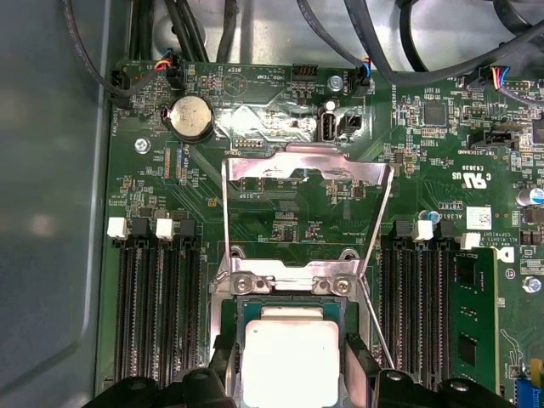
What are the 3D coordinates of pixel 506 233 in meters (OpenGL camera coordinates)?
(0.119, -0.013, -0.169)

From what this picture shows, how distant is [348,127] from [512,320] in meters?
0.126

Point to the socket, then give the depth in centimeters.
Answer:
(285, 283), 15.4 centimeters

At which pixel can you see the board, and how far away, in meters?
(280, 224), 0.164 meters

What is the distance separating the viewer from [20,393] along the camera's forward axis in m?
0.110

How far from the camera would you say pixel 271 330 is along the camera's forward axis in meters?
0.151

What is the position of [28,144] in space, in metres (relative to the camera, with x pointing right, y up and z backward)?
(-0.080, 0.021, -0.111)

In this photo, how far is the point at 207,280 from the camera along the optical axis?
15.9 centimetres

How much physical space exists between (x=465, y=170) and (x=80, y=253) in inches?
7.37

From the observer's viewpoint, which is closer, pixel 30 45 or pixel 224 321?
pixel 30 45

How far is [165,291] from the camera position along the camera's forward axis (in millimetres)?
157

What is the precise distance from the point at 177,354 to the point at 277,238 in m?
0.071

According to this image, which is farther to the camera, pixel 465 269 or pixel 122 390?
pixel 465 269

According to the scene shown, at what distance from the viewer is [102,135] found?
0.524 feet

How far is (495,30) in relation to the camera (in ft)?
0.625

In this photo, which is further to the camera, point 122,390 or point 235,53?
point 235,53

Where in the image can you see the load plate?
[306, 166]

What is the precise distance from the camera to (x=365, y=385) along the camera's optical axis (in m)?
0.111

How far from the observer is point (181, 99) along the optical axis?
160 millimetres
